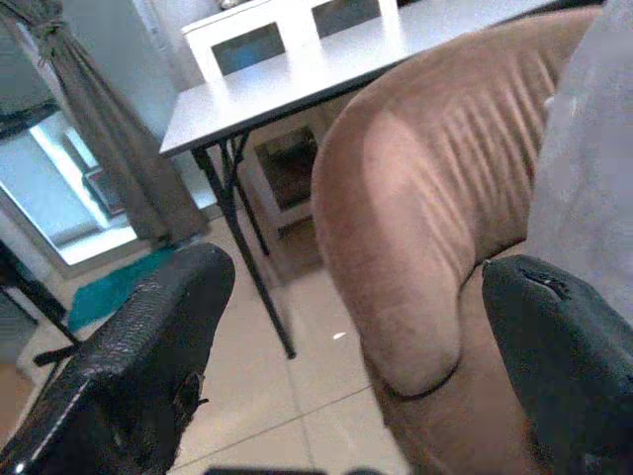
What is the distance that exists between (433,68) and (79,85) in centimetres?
128.1

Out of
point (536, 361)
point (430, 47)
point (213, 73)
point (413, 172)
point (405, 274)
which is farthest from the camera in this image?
point (213, 73)

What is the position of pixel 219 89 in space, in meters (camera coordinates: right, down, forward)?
(-0.285, -0.409, 1.110)

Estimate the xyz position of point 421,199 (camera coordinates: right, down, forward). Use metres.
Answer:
(0.153, -0.059, 0.622)

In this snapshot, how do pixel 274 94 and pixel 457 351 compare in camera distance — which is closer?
pixel 457 351

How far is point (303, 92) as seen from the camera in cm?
80.5

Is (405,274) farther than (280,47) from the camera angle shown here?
No

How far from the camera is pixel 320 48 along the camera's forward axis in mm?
1128

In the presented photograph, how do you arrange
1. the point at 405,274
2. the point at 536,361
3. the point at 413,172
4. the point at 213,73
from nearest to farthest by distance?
the point at 536,361 < the point at 405,274 < the point at 413,172 < the point at 213,73

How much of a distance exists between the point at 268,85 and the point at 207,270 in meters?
0.946

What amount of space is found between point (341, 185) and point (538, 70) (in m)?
0.430

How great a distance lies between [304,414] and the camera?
1013 mm

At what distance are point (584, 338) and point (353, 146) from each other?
0.565 meters

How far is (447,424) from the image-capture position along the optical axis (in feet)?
1.786

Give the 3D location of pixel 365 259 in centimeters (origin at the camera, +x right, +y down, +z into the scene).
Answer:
(5.4, 2.8, 51.2)

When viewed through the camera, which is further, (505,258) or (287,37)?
(287,37)

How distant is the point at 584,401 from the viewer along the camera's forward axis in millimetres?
67

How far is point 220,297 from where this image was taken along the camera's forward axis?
91mm

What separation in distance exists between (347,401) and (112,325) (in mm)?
1025

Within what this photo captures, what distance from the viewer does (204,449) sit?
1.010 meters

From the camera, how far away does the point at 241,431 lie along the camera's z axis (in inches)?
40.19

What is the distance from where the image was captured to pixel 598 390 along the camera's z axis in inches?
2.51

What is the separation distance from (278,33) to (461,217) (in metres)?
0.926
